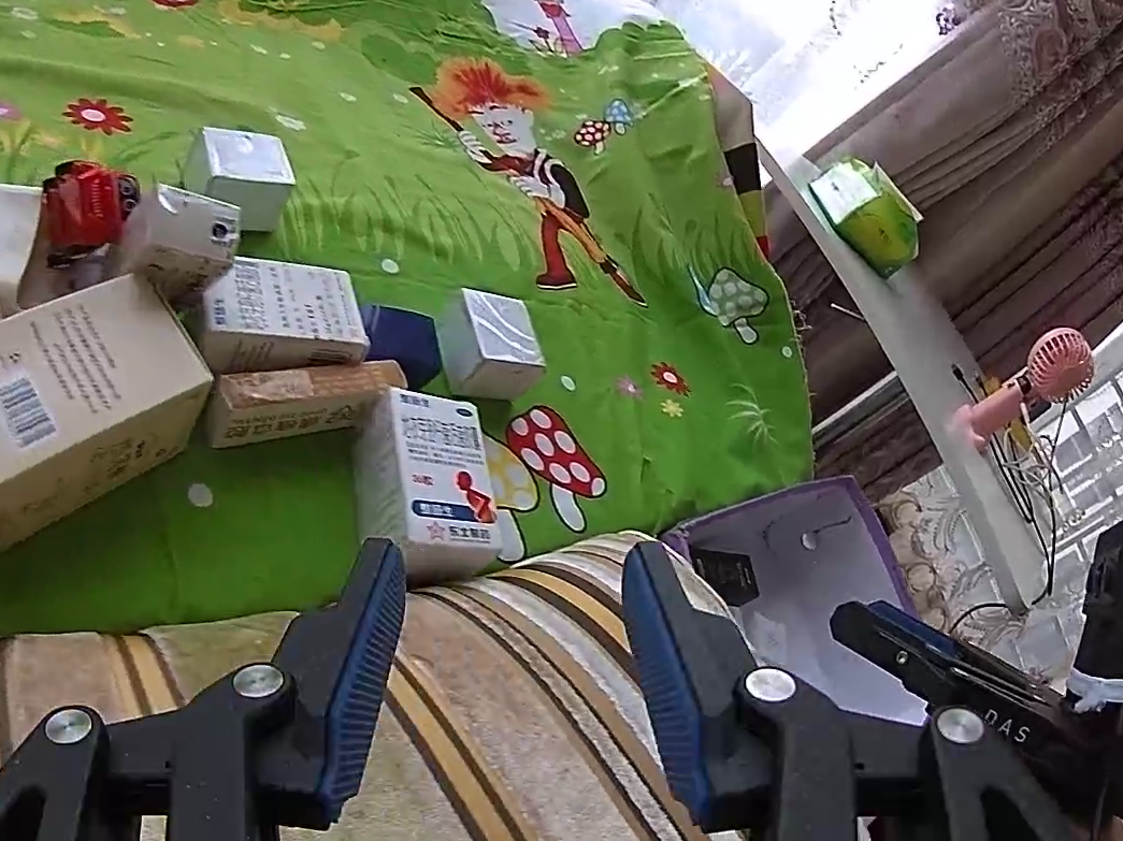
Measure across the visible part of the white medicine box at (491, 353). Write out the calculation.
Actual size ≈ 5.3 cm
Endpoints: (491, 293), (491, 397)
Size in pixels = 397 - 293 = 104 px
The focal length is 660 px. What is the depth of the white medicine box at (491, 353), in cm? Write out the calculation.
Distance = focal length * actual size / size in pixels = 660 * 5.3 / 104 = 33.6 cm
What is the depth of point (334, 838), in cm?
11.7
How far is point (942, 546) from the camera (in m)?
1.513
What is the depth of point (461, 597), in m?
0.223
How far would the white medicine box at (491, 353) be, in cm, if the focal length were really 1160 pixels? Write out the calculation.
Distance = focal length * actual size / size in pixels = 1160 * 5.3 / 104 = 59.1 cm
